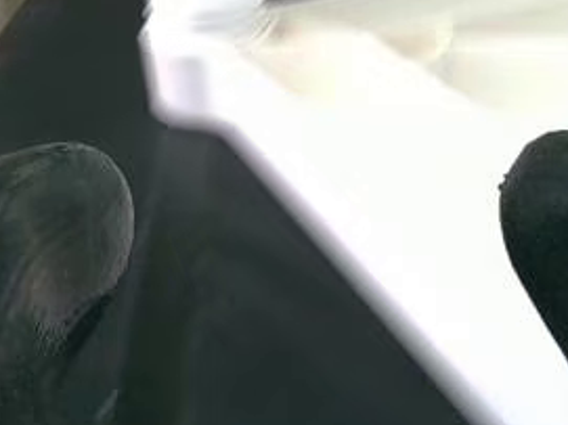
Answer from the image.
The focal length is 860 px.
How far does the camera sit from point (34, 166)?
Somewhere near 8.7 cm.
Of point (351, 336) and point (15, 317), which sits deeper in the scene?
Point (351, 336) is the more distant one.
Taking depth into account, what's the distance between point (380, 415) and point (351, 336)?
Close to 3.3 cm.
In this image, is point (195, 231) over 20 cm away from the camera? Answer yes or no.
Yes
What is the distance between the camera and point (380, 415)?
Approximately 24.4 cm.
